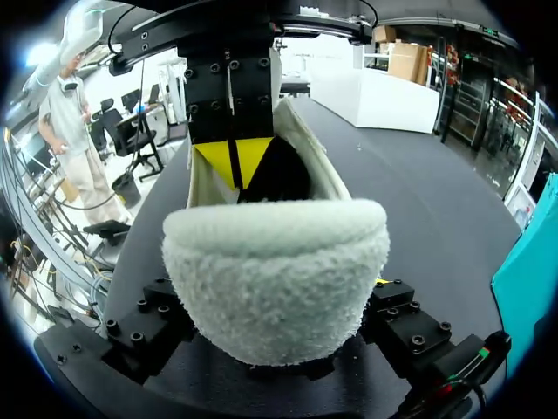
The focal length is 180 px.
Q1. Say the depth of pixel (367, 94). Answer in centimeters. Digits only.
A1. 32.4

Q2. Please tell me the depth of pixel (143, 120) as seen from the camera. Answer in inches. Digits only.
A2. 49.8

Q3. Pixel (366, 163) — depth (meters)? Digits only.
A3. 0.257

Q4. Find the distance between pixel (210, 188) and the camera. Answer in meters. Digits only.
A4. 0.108

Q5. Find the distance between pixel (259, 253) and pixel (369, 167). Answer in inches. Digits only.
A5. 10.2

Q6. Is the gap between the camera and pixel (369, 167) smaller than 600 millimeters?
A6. Yes

